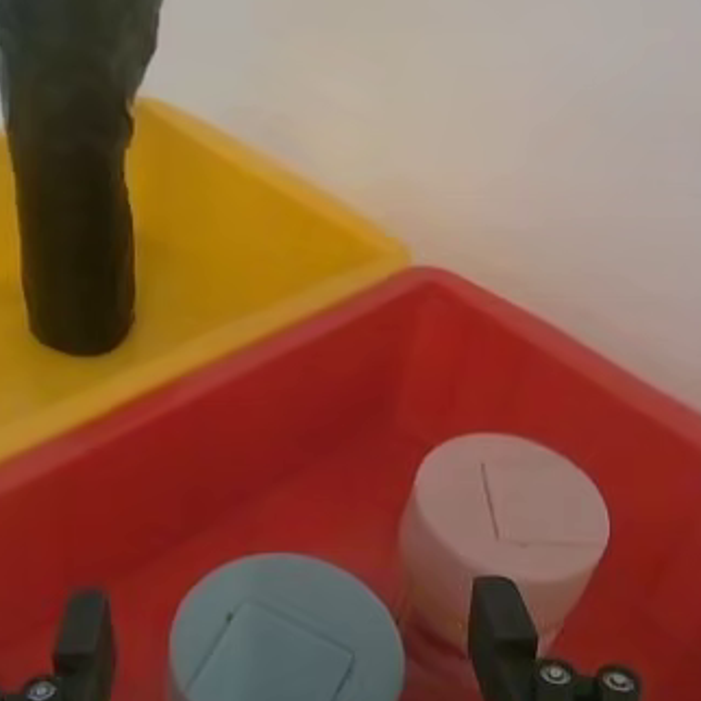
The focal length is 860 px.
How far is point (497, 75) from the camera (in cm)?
35.3
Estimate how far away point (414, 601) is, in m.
0.227
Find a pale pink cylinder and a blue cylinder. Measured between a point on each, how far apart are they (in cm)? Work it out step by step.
Pale pink cylinder: pixel (506, 514), depth: about 21.7 cm
Blue cylinder: pixel (284, 660), depth: about 18.0 cm
Difference in the image plane: about 6.3 cm
Depth difference = 21.7 - 18.0 = 3.7 cm
Total distance = sqrt(difference in the image plane^2 + depth difference^2) = sqrt(6.3^2 + 3.7^2) = 7.3 cm
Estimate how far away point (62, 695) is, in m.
0.145
